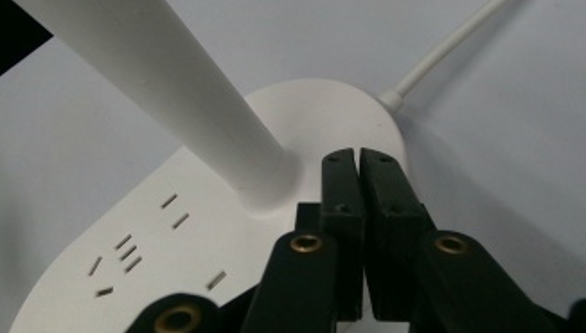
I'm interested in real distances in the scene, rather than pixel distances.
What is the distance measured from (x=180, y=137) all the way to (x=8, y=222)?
20.9cm

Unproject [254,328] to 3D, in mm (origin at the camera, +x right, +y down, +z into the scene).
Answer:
(-5, 21, 52)

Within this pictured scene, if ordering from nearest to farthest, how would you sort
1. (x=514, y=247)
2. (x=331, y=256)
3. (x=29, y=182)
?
(x=331, y=256) → (x=514, y=247) → (x=29, y=182)

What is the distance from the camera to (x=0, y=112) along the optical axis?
1.088 ft

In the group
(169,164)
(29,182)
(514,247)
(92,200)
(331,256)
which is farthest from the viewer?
(29,182)

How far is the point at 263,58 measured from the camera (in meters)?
0.24

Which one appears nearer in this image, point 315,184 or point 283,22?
point 315,184

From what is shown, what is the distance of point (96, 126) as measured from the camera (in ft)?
0.88

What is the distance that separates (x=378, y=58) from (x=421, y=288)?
0.16m

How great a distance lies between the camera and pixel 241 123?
0.11 metres

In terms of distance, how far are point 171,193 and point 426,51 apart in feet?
0.45

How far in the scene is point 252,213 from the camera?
0.478 ft

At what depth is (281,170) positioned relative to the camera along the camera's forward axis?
136 millimetres

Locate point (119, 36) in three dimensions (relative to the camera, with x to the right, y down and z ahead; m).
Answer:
(-0.036, -0.027, 0.081)

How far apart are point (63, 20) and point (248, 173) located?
0.220ft

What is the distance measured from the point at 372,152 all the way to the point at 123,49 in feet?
0.23

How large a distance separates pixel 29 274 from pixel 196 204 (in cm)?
13.0

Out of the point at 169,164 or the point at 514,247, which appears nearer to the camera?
the point at 514,247

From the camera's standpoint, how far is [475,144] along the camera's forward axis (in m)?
0.16

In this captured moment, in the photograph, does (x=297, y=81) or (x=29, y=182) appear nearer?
(x=297, y=81)

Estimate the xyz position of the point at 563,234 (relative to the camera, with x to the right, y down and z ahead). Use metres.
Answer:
(0.092, 0.023, 0.128)

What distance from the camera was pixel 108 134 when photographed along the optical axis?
0.850ft

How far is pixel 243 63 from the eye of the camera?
241 mm
